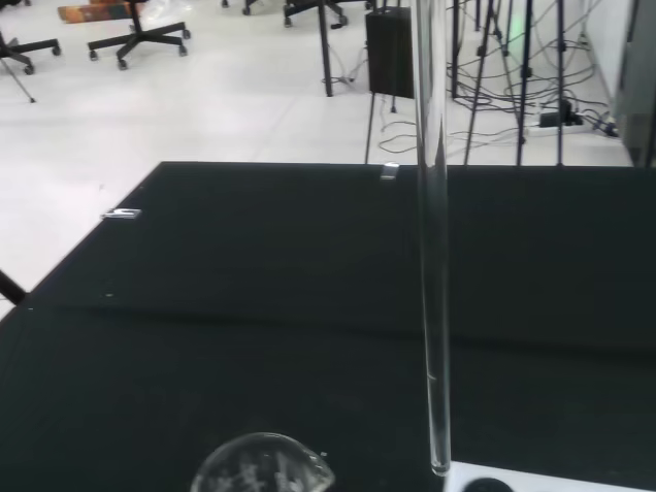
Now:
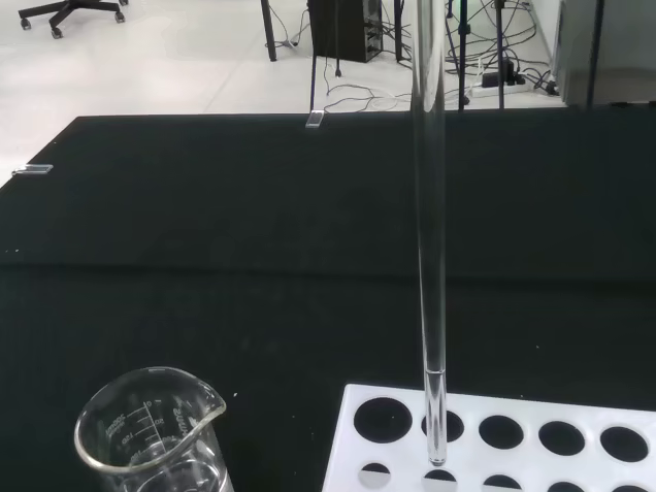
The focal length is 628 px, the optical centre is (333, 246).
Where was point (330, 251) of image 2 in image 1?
[411, 308]
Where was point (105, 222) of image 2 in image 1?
[192, 269]
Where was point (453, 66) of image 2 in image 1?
[510, 105]
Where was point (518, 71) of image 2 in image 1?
[576, 112]
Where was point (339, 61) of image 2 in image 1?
[395, 98]
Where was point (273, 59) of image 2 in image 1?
[329, 94]
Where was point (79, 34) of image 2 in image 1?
[144, 66]
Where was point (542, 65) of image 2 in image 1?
[600, 106]
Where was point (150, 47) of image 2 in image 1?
[211, 81]
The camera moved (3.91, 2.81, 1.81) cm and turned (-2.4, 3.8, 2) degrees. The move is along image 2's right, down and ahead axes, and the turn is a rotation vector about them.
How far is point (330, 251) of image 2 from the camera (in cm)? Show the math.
Same point in image 1: (411, 308)
Lens distortion: small
Corrected for the turn = (411, 308) rotated by (2.4, -3.8, -2) degrees = (370, 279)
Shift in x = 370 - 330 = 40 px
Pixels from centre = 370 - 333 = 37 px
Depth = (focal length × move right - pixels from centre × move ahead) / shift = (628 × 3.91 - 37 × 1.81) / 40 = (2455.48 - 66.97) / 40 = 2388.51 / 40 = 59.7 cm
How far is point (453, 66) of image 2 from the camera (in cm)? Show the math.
Same point in image 1: (510, 105)
Lens distortion: small
Corrected for the turn = (510, 105) rotated by (2.4, -3.8, -2) degrees = (462, 74)
Shift in x = 462 - 453 = 9 px, too small to triangulate
Depth by eye ≈ 272.6 cm
